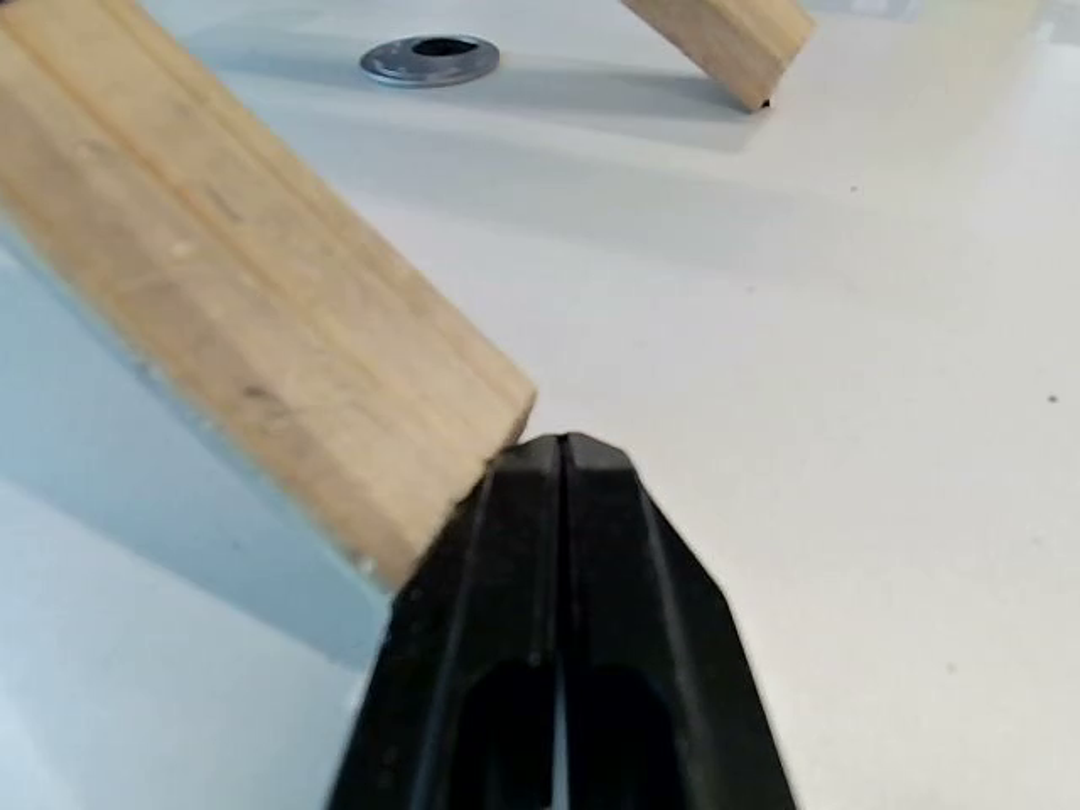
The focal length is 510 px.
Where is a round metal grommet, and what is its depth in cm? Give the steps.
Location: (431, 63)
Edge pixels: (360, 61), (498, 61)
Span in the image = 498 - 360 = 138 px
True span: about 6.4 cm
Distance = focal length * true span / span in the image = 510 * 6.4 / 138 = 23.7 cm
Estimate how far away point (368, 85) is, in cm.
22.3
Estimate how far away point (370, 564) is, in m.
0.074
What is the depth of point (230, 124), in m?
0.097
